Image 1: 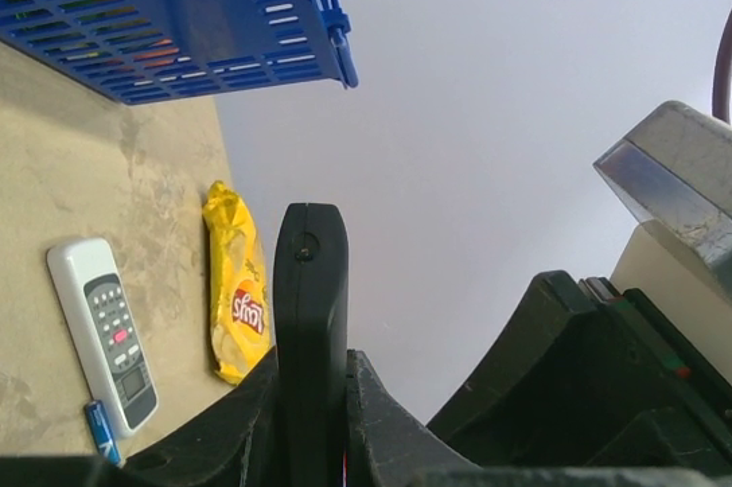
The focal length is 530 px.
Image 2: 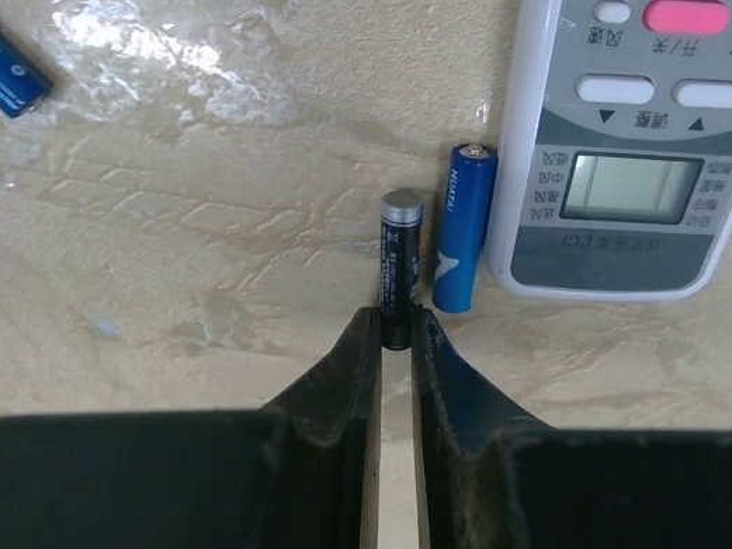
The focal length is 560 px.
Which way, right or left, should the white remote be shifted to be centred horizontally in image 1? right
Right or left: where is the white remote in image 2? right
